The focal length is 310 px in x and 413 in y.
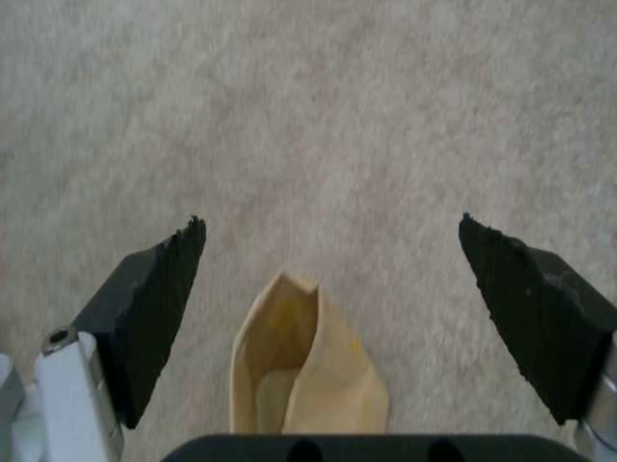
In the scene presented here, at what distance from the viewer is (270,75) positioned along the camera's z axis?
358mm

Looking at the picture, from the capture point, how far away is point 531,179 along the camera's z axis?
312mm

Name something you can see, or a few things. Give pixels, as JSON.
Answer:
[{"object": "brown paper bag", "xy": [309, 366]}]

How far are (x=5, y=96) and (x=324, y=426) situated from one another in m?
0.404

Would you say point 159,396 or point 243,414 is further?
point 159,396

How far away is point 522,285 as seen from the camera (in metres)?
0.091

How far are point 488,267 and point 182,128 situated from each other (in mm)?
300

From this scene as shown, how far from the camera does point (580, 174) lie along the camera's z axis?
31.8 cm

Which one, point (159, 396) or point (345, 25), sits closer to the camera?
point (159, 396)

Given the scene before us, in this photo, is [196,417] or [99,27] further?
[99,27]

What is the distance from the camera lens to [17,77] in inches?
13.29

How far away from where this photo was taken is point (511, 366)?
0.238 m

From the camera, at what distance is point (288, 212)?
285 mm

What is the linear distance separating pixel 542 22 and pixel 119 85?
53.8 centimetres

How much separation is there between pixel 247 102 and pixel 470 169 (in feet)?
0.779

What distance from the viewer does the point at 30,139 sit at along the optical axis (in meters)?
0.305

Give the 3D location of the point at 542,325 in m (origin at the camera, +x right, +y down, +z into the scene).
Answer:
(0.062, 0.019, 0.084)

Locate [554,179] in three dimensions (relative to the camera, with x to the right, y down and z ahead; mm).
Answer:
(246, -37, 313)
